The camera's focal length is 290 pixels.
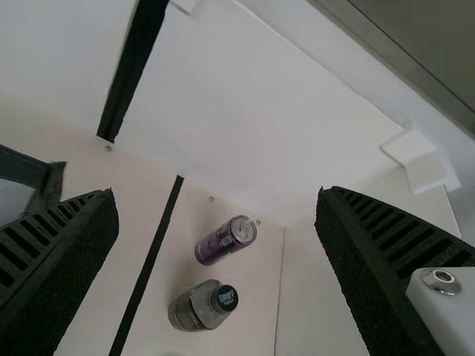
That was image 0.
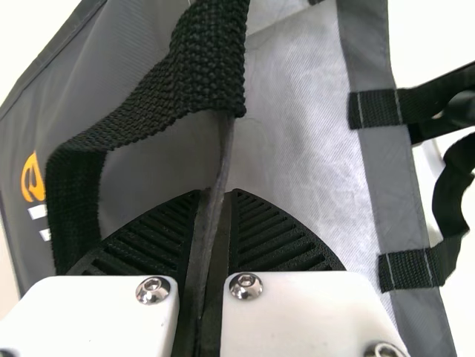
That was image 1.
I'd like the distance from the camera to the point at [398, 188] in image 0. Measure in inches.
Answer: 21.2 inches.
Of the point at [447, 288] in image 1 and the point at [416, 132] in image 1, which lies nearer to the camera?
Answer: The point at [416, 132] in image 1.
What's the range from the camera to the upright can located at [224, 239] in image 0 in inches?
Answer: 20.7 inches.
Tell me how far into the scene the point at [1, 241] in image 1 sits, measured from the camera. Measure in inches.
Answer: 14.5 inches.
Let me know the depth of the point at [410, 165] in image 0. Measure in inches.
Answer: 20.6 inches.
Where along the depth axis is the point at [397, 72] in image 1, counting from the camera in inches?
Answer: 9.1 inches.
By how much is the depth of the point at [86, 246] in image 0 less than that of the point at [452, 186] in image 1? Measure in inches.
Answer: 4.9 inches.
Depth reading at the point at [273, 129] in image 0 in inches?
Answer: 21.3 inches.
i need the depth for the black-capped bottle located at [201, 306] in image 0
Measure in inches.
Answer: 17.4 inches.
